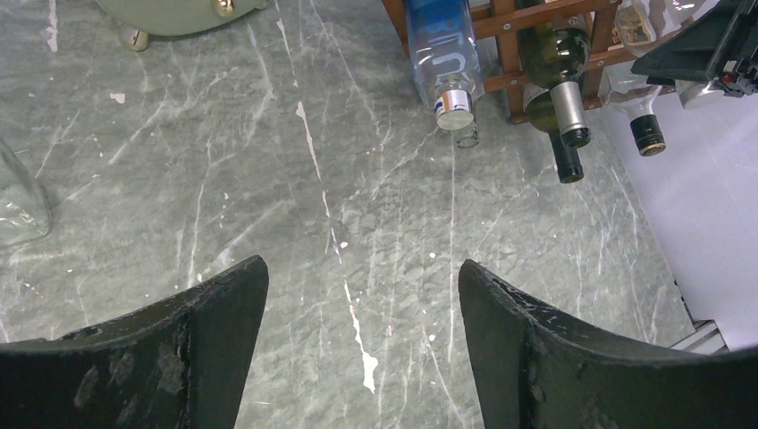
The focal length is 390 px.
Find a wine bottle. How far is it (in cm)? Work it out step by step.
Position in the image: (553, 44)
Edge pixels: (549, 23), (575, 147)
Apparent size = sqrt((575 - 549)^2 + (147 - 23)^2) = 127 px
Physical size: about 14.1 cm
Depth = focal length * physical size / apparent size = 390 * 14.1 / 127 = 43.3 cm
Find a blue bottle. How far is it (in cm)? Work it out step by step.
Position in the image: (449, 79)
Edge pixels: (413, 68), (477, 57)
Apparent size = sqrt((477 - 413)^2 + (68 - 57)^2) = 65 px
Physical size: about 5.7 cm
Depth = focal length * physical size / apparent size = 390 * 5.7 / 65 = 34.2 cm
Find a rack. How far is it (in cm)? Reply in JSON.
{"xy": [498, 20], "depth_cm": 40.7}
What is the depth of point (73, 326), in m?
0.296
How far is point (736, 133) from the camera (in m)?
0.614
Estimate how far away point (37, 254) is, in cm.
30.0
